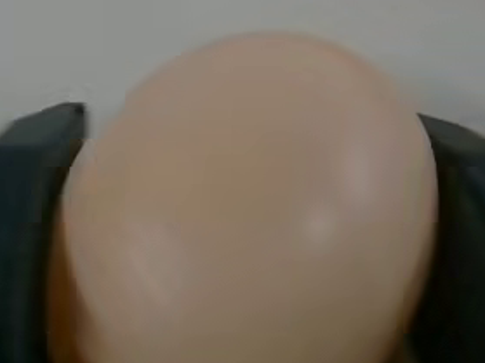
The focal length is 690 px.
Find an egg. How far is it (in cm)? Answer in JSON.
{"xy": [247, 223], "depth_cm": 6.8}
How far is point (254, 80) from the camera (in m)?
0.079
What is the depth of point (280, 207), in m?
0.068
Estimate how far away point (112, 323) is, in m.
0.068
